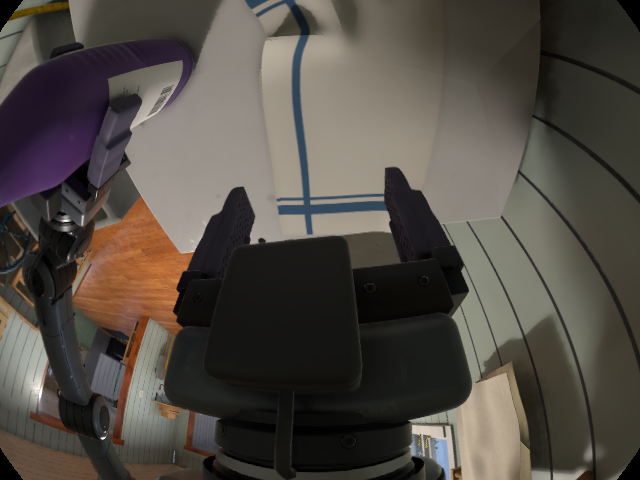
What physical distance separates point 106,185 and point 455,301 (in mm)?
246

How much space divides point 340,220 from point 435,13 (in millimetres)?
294

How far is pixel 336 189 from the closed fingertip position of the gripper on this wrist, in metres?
0.14

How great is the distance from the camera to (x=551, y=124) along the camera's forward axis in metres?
0.19

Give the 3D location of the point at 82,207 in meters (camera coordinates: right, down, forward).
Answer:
(-0.198, -0.027, 0.117)

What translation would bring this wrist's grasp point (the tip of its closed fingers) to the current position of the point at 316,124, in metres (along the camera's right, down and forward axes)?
(-0.001, -0.093, 0.073)

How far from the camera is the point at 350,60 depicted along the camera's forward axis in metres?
0.18

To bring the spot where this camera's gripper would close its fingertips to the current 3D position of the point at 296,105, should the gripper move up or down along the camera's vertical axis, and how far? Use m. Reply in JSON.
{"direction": "up", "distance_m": 0.108}

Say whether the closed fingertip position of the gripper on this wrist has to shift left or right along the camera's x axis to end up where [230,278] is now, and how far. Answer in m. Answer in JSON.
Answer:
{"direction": "left", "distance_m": 0.018}

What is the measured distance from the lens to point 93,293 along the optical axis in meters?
2.41

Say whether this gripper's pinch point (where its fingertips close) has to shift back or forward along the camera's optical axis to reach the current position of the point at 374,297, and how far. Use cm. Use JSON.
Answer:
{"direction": "back", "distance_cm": 8.8}

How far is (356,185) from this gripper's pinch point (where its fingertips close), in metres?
0.14

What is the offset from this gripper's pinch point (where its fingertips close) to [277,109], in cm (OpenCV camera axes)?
(-4.2, -10.5, 5.8)

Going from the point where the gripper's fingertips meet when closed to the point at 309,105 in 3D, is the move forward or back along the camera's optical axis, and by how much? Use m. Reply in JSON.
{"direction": "forward", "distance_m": 0.058}

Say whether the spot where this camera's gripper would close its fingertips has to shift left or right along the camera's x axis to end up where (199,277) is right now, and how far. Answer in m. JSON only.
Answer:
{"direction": "left", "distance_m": 0.052}

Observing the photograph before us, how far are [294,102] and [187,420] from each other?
14.869 feet

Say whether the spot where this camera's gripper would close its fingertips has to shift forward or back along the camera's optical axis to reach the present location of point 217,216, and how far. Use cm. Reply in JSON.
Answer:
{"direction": "back", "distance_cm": 2.9}

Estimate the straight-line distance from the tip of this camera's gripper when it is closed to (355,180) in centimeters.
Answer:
14.1

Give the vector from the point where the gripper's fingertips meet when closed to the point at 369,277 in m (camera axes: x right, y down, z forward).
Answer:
(0.019, 0.045, -0.083)

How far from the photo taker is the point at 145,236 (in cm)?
151.7
